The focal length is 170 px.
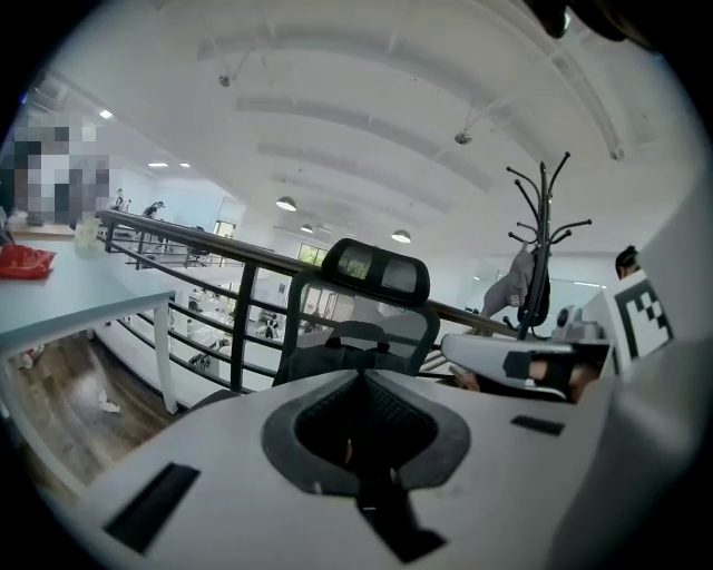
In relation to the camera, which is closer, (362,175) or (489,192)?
(489,192)

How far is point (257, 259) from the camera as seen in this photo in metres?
0.641

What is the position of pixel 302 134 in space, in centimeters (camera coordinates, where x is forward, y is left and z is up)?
(263.5, 113.6, 312.3)

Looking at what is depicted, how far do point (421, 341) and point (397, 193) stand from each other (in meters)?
4.174

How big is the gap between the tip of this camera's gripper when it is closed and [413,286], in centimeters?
46.2

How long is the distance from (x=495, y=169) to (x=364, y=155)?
249.5 cm

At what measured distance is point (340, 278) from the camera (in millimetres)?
545

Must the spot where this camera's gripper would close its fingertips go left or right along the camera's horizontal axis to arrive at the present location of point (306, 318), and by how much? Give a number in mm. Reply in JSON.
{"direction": "left", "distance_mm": 181}

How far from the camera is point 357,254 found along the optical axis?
56.7 centimetres

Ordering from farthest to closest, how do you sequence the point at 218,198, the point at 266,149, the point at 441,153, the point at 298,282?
1. the point at 218,198
2. the point at 266,149
3. the point at 441,153
4. the point at 298,282

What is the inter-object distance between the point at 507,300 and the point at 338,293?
57.6cm

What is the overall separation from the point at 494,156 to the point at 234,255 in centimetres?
350.5

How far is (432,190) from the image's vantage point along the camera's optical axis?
10.736 ft

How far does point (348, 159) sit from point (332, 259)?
12.586 ft

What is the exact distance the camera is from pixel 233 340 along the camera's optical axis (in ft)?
2.202

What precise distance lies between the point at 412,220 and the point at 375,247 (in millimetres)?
4513

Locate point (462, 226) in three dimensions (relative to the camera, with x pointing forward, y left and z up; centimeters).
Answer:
(372.7, -265.5, 152.7)

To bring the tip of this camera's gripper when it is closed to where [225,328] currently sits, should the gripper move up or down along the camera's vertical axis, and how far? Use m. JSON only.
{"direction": "down", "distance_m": 0.151}

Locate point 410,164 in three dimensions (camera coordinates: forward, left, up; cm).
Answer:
(282.5, -104.0, 243.9)

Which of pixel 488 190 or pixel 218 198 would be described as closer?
pixel 488 190

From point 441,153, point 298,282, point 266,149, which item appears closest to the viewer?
point 298,282

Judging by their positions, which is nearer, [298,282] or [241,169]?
[298,282]

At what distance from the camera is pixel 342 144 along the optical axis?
278.9cm

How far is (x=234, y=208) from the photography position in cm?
401.0

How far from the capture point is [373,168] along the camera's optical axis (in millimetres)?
3279

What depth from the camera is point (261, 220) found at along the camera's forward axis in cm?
454.5

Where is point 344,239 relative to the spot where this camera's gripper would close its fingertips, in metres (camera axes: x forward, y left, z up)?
(0.440, 0.053, 0.210)
